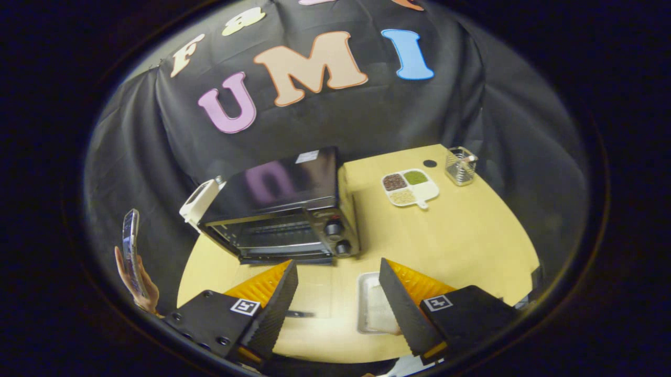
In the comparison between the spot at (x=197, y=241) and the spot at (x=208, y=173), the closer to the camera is the spot at (x=197, y=241).
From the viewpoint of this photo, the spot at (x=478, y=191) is 41.6 cm away.
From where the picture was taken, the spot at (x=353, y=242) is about 30.9 cm away.
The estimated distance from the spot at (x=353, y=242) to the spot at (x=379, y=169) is 39.8 cm.
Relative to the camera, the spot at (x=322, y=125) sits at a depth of 62.8 cm.
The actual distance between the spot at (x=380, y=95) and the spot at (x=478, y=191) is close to 52.3 cm.
